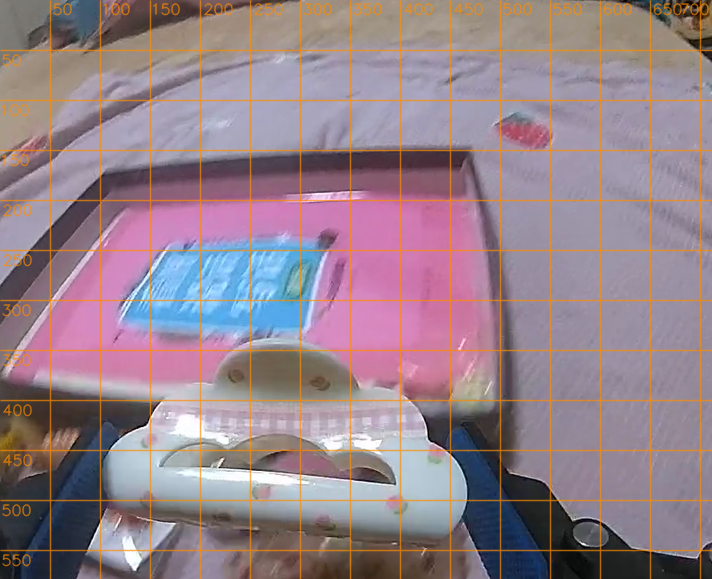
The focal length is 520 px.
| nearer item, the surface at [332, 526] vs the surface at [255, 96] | surface at [332, 526] |
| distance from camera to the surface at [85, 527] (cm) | 8 |
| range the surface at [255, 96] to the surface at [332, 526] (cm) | 55 |
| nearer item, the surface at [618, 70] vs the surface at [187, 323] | surface at [187, 323] |
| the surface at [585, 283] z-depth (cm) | 29 |
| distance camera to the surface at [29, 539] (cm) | 6 |
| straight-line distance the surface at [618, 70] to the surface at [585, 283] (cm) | 45 |
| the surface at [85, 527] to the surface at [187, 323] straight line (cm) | 22 |
